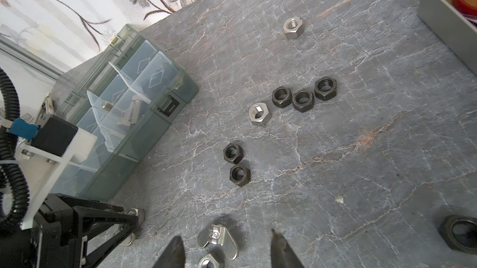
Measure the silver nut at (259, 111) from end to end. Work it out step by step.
Actual size ~ 2.7 cm
Endpoints: (259, 102), (259, 125)
Apparent size = 125 - 102 = 23 px
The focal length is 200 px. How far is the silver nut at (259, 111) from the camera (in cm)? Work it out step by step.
Depth = focal length * actual size / apparent size = 200 * 2.7 / 23 = 23.5 cm
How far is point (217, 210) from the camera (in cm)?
23.1
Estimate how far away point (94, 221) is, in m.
0.204
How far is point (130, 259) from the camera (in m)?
0.264
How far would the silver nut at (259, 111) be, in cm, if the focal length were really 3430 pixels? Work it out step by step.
Depth = focal length * actual size / apparent size = 3430 * 2.7 / 23 = 402.7 cm
